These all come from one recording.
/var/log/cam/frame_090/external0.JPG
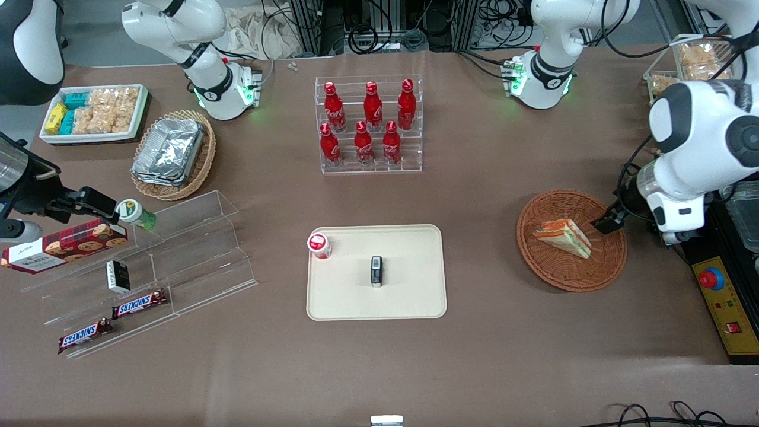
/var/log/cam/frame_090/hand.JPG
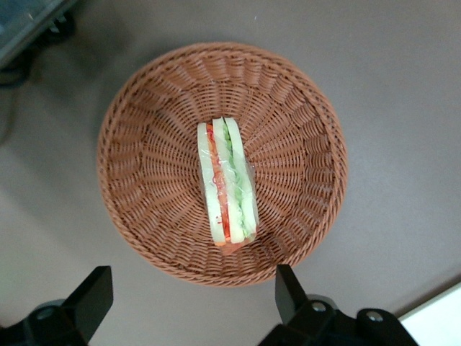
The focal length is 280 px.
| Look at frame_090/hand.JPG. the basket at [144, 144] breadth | 29.0 centimetres |
